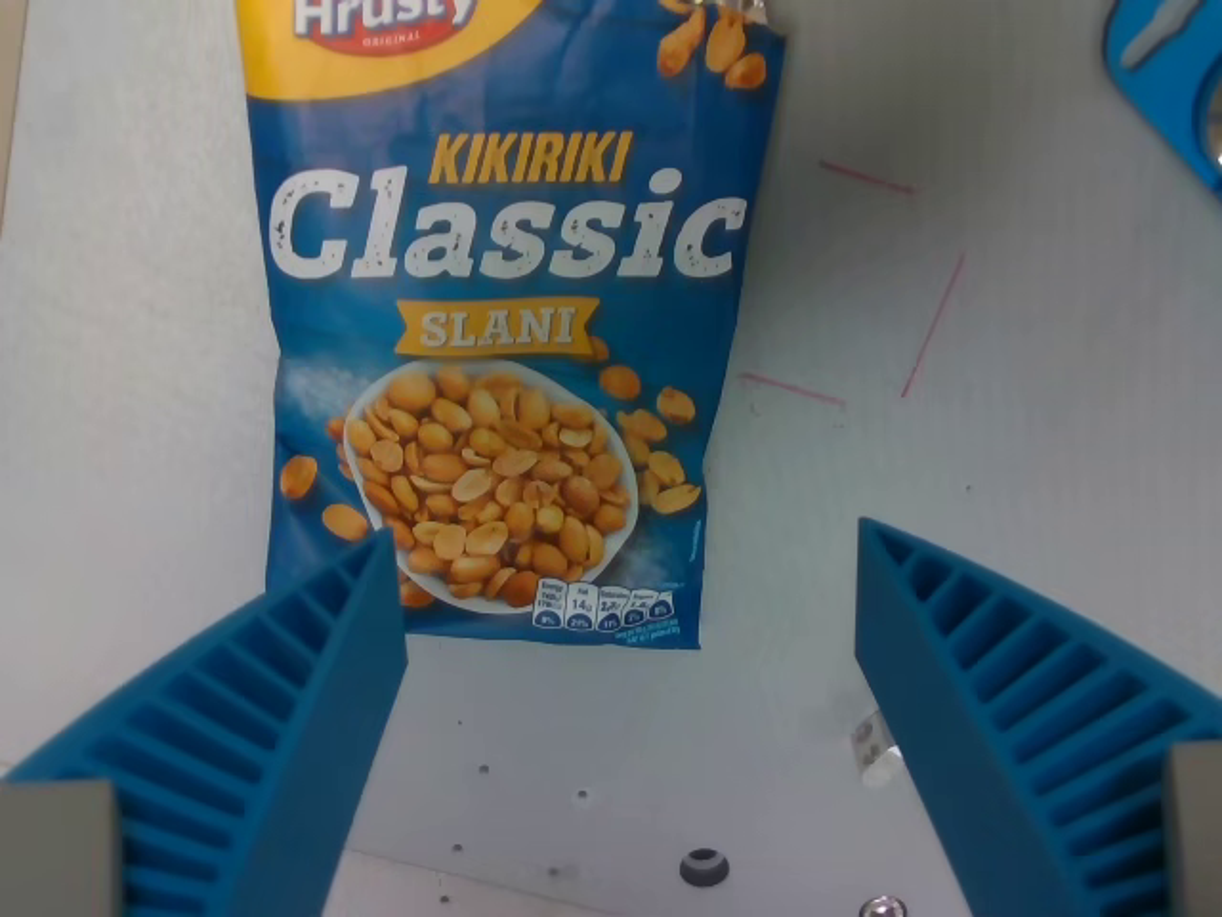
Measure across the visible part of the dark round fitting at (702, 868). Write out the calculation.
Physical size ~ 1.9 cm
Edge pixels: (680, 868), (728, 868)
Apparent size = 728 - 680 = 48 px
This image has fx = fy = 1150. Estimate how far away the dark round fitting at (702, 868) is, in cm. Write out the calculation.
Distance = focal length * physical size / apparent size = 1150 * 1.9 / 48 = 45.5 cm
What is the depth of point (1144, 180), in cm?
33.7
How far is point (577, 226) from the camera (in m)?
0.310
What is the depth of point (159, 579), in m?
0.399
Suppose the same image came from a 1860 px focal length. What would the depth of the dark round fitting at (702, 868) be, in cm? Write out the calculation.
Distance = focal length * physical size / apparent size = 1860 * 1.9 / 48 = 73.6 cm
